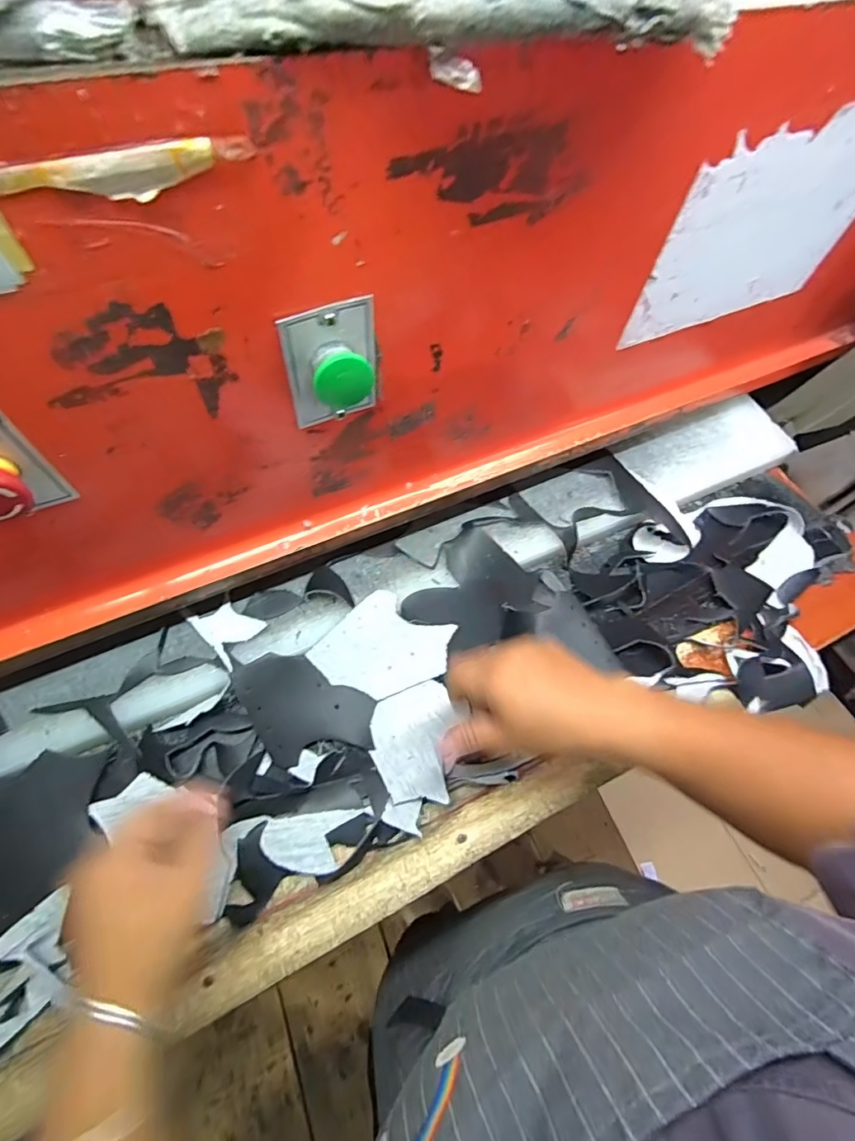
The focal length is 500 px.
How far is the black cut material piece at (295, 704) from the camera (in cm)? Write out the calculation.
Edges: (239, 702), (375, 702)
Actual size ≈ 12.8 cm
Apparent size = 375 - 239 = 136 px
Distance from the camera = focal length × actual size / apparent size = 500 × 12.8 / 136 = 47.1 cm
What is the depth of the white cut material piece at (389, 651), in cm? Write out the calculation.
Edges: (306, 657), (454, 626)
Actual size ≈ 15.1 cm
Apparent size = √((454 - 306)² + (657 - 626)²) = 151 px
Distance from the camera = focal length × actual size / apparent size = 500 × 15.1 / 151 = 50.0 cm
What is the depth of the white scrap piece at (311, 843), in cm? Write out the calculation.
Edges: (265, 824), (369, 810)
Actual size ≈ 8.7 cm
Apparent size = √((369 - 265)² + (824 - 810)²) = 105 px
Distance from the camera = focal length × actual size / apparent size = 500 × 8.7 / 105 = 41.4 cm
